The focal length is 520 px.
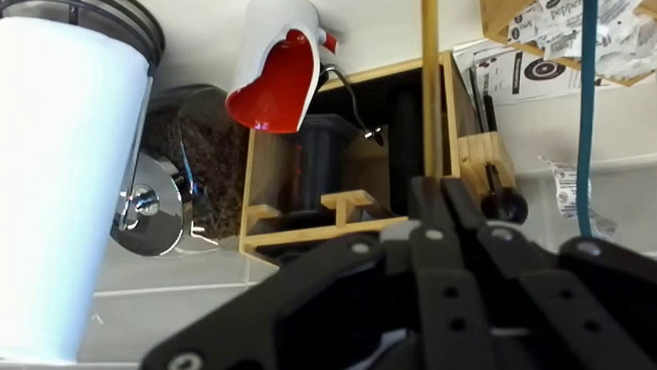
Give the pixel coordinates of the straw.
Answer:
[429, 44]

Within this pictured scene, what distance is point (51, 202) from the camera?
43.9 centimetres

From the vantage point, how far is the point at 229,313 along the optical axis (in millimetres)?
100

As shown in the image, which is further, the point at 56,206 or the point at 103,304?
the point at 103,304

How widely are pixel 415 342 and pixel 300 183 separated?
0.543 m

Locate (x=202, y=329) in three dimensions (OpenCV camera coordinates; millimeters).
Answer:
(-22, 26, 96)

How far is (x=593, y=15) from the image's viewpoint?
0.309 metres

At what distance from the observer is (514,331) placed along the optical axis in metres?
0.099

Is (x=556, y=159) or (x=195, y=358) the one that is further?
(x=556, y=159)

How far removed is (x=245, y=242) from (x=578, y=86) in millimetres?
428

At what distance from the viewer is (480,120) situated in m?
0.538

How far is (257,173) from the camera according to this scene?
2.069 ft

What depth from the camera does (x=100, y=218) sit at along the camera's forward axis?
46.9cm

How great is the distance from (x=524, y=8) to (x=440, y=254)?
1.183 feet

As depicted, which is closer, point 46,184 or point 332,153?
point 46,184

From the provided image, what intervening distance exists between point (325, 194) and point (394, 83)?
15.3cm

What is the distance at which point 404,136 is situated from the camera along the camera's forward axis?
1.942 ft

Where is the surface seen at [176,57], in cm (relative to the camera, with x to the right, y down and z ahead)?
(-17.2, -14.5, 59.1)
